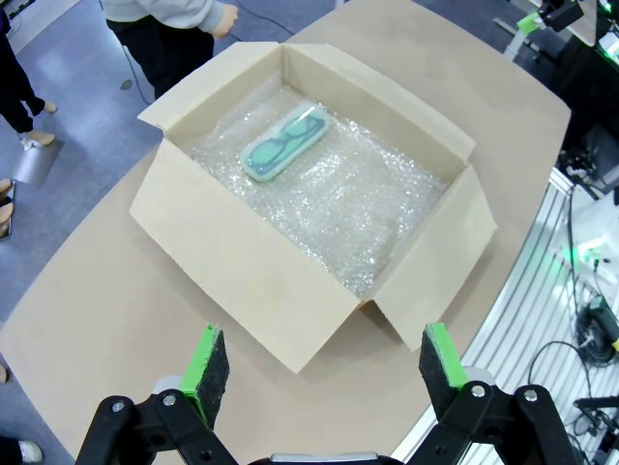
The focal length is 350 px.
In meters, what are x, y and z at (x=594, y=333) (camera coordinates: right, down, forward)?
(0.657, 0.221, 0.595)

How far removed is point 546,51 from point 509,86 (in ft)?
7.81

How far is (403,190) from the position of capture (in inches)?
21.13

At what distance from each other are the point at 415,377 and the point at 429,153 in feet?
1.08

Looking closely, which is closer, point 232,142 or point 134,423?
point 134,423

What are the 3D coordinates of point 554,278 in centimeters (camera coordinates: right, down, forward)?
(56.4, 9.3, 66.6)

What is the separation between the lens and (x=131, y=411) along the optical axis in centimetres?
8.3

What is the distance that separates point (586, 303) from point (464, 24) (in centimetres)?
228.5

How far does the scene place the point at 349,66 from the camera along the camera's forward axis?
0.55 meters

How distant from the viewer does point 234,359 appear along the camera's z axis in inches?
17.71

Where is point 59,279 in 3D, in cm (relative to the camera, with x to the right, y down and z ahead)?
(-40.8, 6.8, 46.9)

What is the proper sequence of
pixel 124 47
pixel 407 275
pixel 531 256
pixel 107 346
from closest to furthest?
pixel 407 275
pixel 107 346
pixel 531 256
pixel 124 47

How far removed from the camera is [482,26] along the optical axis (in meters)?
2.09

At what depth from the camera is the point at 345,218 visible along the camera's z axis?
51.5 cm

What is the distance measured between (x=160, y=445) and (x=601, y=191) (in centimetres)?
244.1

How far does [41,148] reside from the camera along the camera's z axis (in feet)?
5.09

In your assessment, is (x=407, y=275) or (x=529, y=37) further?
(x=529, y=37)

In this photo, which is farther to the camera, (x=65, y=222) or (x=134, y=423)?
(x=65, y=222)

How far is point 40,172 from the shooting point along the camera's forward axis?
1.50 meters

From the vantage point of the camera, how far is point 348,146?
559 millimetres

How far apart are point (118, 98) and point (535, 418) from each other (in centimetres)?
215.1

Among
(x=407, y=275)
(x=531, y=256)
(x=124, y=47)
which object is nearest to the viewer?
(x=407, y=275)

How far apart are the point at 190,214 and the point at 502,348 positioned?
625 mm
